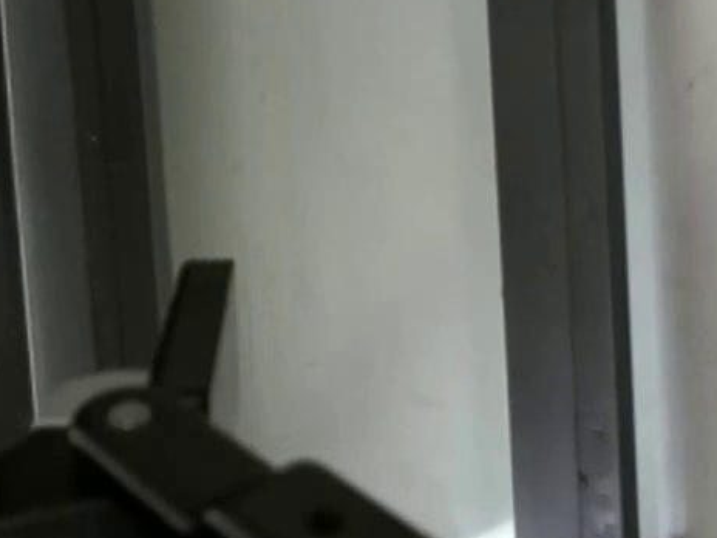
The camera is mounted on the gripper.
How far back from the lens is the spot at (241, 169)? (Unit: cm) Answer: 33.0 centimeters
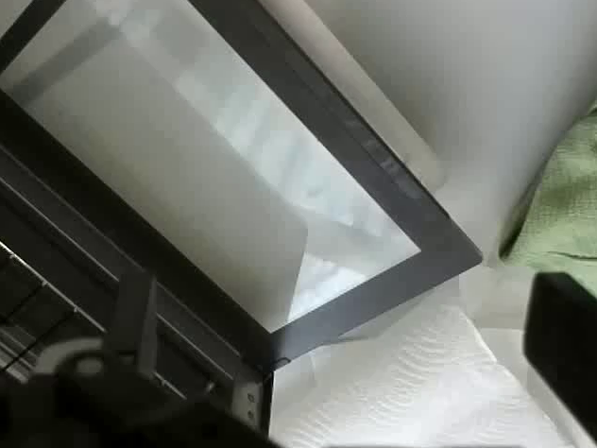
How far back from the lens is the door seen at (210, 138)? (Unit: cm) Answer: 43.8 centimeters
